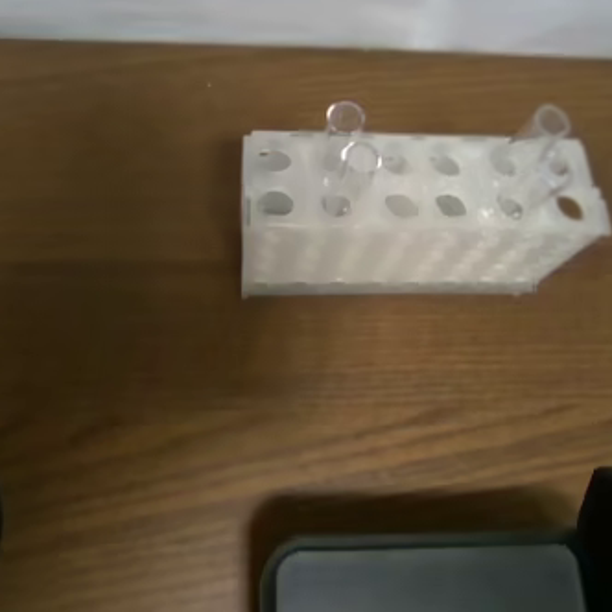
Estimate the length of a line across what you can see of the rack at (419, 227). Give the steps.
Physical size ≈ 18.1 cm
Edge pixels: (241, 199), (601, 196)
Size in pixels = √((601 - 241)² + (199 - 196)²) = 360 px
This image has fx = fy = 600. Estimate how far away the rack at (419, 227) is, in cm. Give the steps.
Distance from the camera = focal length × physical size / size in pixels = 600 × 18.1 / 360 = 30.2 cm
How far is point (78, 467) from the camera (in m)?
0.315
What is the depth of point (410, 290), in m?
0.358
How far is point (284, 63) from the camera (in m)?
0.425
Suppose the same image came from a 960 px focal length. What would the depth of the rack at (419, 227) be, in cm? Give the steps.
Distance from the camera = focal length × physical size / size in pixels = 960 × 18.1 / 360 = 48.3 cm
